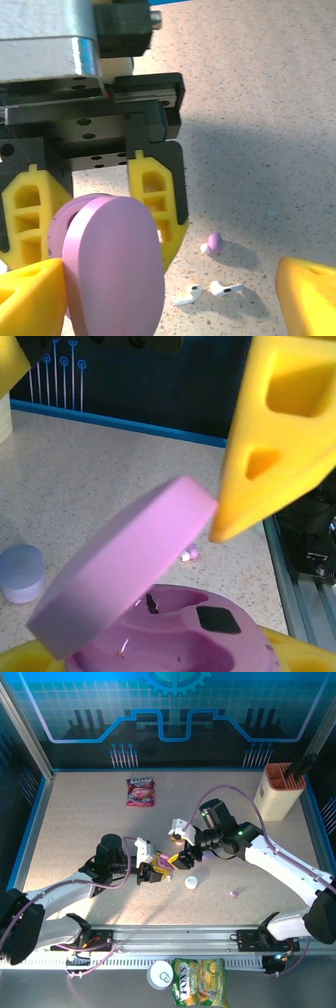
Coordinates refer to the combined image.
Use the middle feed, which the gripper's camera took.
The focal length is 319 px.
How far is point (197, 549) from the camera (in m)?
0.386
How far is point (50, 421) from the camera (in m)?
0.613
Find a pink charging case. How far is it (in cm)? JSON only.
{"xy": [174, 662], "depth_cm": 6.0}
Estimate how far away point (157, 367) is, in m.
0.632
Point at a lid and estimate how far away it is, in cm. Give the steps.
Position in the image: (126, 566)
Endpoints: (40, 641), (199, 486)
Size in pixels = sqrt((199 - 40)^2 + (641 - 486)^2) = 222 px
Real size ≈ 3.5 cm
Depth = focal length * real size / size in pixels = 319 * 3.5 / 222 = 5.0 cm
